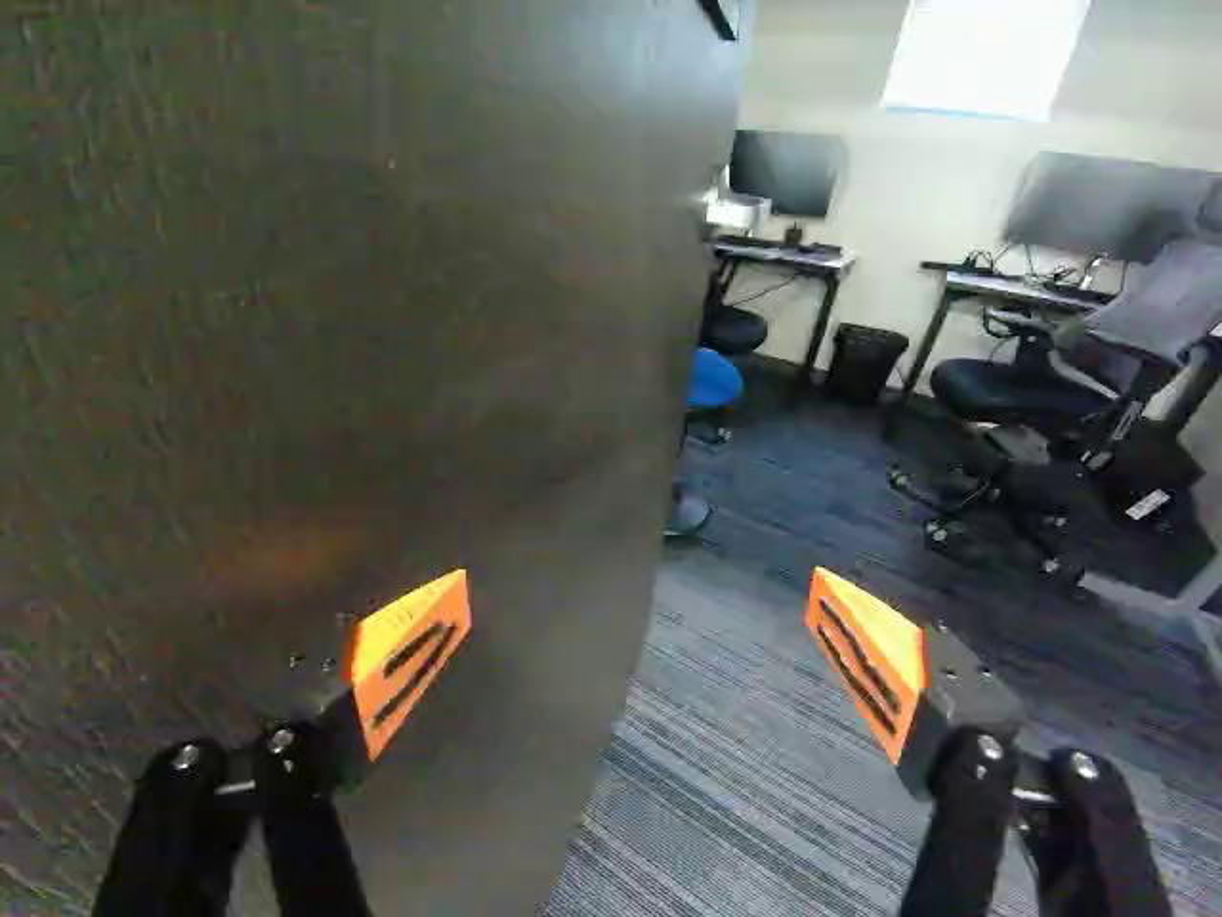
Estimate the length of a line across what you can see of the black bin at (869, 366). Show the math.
True size ≈ 31.8 cm
Opposite edges: (832, 359), (890, 371)
Apparent size = √((890 − 832)² + (371 − 359)²) = 59 px
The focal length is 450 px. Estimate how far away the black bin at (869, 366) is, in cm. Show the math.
Distance from the camera = focal length × true size / apparent size = 450 × 31.8 / 59 = 242.5 cm
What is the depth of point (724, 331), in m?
1.867
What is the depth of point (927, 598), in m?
1.397
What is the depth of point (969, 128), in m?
2.084
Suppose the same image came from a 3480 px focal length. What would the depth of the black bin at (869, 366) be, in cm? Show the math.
Distance from the camera = focal length × true size / apparent size = 3480 × 31.8 / 59 = 1875.7 cm
